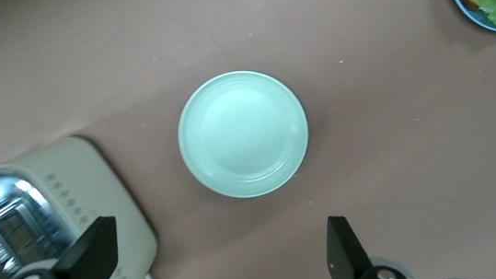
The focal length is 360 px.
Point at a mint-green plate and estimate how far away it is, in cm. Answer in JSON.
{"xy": [244, 126], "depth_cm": 56.4}
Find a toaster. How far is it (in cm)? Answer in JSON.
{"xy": [18, 213], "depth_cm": 40.1}
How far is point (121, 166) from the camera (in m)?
0.580
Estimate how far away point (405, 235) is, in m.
0.587
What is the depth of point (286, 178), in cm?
55.8
